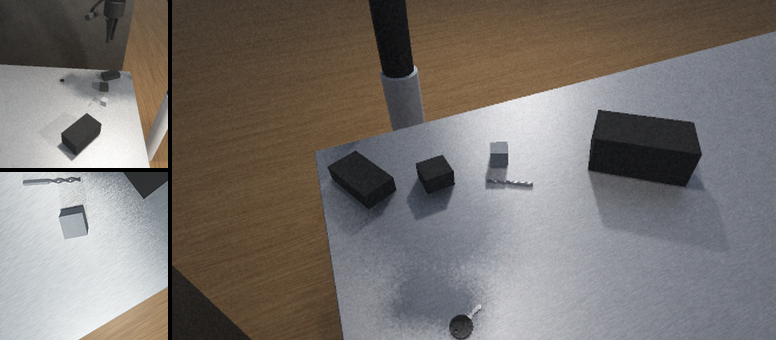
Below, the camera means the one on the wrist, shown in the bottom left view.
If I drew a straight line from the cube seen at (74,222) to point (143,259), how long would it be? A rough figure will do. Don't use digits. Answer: One hundred twenty-two millimetres
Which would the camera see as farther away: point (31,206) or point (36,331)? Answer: Point (36,331)
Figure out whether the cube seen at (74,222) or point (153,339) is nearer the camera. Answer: The cube seen at (74,222)
